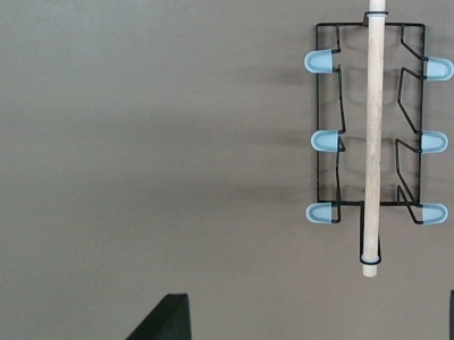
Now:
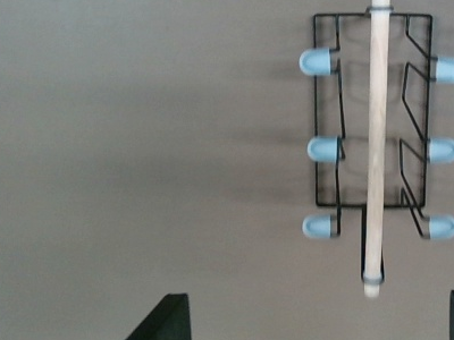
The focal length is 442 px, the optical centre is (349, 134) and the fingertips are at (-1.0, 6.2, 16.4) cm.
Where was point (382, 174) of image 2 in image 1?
[378, 163]
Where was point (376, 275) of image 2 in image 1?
[373, 258]
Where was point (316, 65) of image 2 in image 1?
[319, 64]
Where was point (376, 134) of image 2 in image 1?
[373, 124]
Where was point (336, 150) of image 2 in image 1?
[337, 143]
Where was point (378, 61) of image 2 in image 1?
[375, 58]
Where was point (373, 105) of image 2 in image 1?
[371, 99]
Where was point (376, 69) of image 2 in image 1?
[373, 66]
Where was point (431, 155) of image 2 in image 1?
[424, 146]
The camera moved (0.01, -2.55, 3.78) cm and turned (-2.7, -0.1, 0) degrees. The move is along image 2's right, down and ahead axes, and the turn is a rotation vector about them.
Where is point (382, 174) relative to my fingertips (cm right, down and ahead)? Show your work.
In image 1: (378, 163)
Lens distortion: small
Without the rotation = (378, 163) rotated by (2.7, 0.1, 0) degrees = (379, 142)
Parallax in y = 142 - 174 = -32 px
Pixels from centre = 142 - 134 = 8 px
Depth = (focal length × move down - pixels from centre × move ahead) / parallax = (442 × (-2.55) - 8 × 3.78) / (-32) = (-1127.1 - 30.24) / (-32) = -1157.34 / (-32) = 36.2 cm
Right of the camera = (x - centre x) × depth / focal length = (382 - 349) × 36.2 / 442 = 2.7 cm
Down from the camera = (y - centre y) × depth / focal length = (174 - 134) × 36.2 / 442 = 3.3 cm
From the fingertips = (right, down, depth) - fingertips = (2.7, 3.3, 36.2) - (-1.0, 6.2, 16.4) = (3.7, -2.9, 19.8) cm
Is that point where the fingertips would close? no
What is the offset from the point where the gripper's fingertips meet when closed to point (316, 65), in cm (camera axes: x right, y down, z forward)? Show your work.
In image 1: (319, 64)
Lens distortion: small
Without the rotation = (319, 64) rotated by (2.7, 0.1, 0) degrees = (320, 42)
Parallax in y = 42 - 65 = -23 px
Pixels from centre = 42 - 134 = -92 px
Depth = (focal length × move down - pixels from centre × move ahead) / parallax = (442 × (-2.55) - (-92) × 3.78) / (-23) = (-1127.1 - (-347.76)) / (-23) = -779.34 / (-23) = 33.9 cm
Right of the camera = (x - centre x) × depth / focal length = (316 - 349) × 33.9 / 442 = -2.5 cm
Down from the camera = (y - centre y) × depth / focal length = (65 - 134) × 33.9 / 442 = -5.3 cm
From the fingertips = (right, down, depth) - fingertips = (-2.5, -5.3, 33.9) - (-1.0, 6.2, 16.4) = (-1.5, -11.5, 17.5) cm
Is that point where the fingertips would close? no
